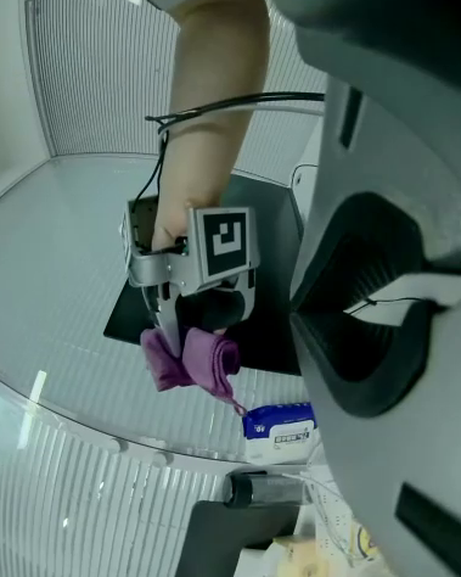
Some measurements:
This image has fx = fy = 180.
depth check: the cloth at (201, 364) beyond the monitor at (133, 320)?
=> No.
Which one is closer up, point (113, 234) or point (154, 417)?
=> Point (154, 417).
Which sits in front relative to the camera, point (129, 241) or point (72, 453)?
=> Point (129, 241).
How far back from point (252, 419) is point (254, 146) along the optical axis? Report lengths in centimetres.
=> Roughly 63.6 cm.
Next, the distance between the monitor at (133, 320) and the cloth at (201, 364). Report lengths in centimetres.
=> Roughly 15.1 cm.
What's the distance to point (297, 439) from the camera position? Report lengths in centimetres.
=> Roughly 29.5 cm.
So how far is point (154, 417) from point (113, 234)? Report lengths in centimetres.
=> Roughly 58.9 cm.
